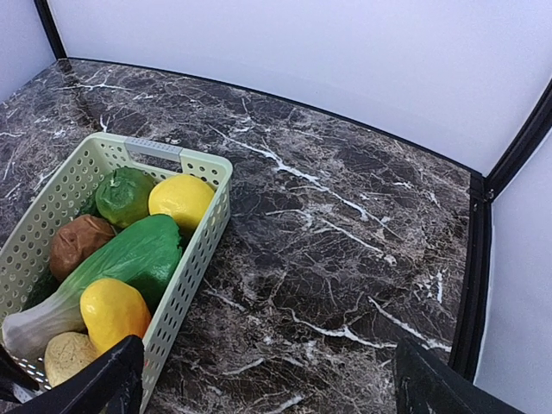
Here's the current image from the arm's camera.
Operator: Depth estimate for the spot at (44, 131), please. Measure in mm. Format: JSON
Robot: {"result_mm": 467}
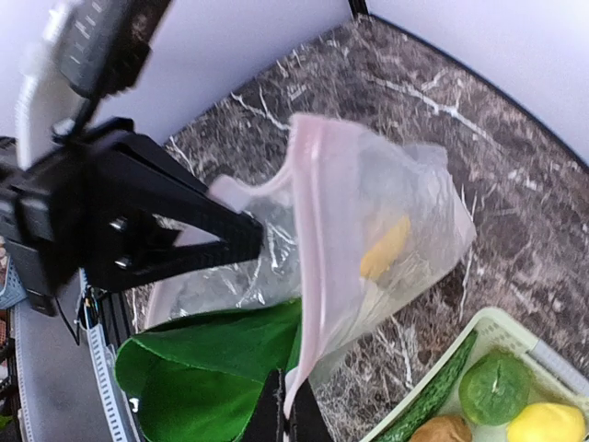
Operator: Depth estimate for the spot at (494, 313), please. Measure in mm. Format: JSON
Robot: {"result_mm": 224}
